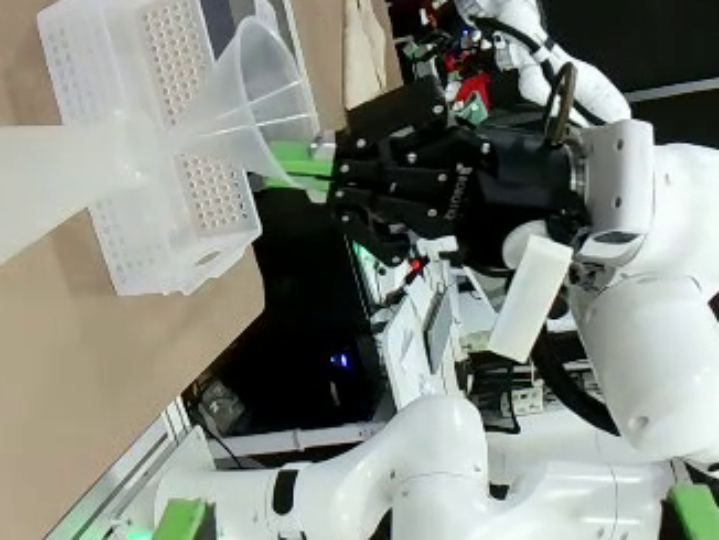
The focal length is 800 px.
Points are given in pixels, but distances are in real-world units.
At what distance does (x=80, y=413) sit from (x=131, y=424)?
0.247ft

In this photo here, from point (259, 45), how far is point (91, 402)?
13.80 inches

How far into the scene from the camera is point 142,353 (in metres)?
0.73

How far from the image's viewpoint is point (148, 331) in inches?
29.71

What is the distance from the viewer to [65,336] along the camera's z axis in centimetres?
62.4

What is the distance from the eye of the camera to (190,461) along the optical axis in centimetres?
99.2

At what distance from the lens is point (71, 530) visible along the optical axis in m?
0.77

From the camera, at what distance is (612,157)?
41.9 cm

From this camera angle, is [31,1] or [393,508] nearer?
[31,1]

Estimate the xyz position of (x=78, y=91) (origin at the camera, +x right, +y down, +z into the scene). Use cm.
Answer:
(-24.6, -15.4, 65.5)

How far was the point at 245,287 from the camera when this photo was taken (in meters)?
0.99

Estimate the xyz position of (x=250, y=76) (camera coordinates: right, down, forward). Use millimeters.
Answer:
(-63, -110, 441)

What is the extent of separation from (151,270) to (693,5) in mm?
4735

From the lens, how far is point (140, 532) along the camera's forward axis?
872 millimetres

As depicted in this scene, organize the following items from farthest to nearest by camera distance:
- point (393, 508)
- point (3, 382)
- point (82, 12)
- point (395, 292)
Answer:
point (395, 292)
point (393, 508)
point (82, 12)
point (3, 382)

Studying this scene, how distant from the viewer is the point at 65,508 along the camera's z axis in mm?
577

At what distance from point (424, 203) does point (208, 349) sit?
0.46 meters

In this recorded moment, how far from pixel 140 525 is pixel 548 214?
2.149 feet

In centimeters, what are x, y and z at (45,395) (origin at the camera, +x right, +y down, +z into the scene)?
(-24.6, 9.5, 58.4)

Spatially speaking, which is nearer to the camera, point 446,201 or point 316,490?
point 446,201

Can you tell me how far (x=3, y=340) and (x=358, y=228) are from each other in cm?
28.0

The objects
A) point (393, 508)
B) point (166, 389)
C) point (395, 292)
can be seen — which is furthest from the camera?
point (395, 292)

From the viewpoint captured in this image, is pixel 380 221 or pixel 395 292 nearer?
pixel 380 221
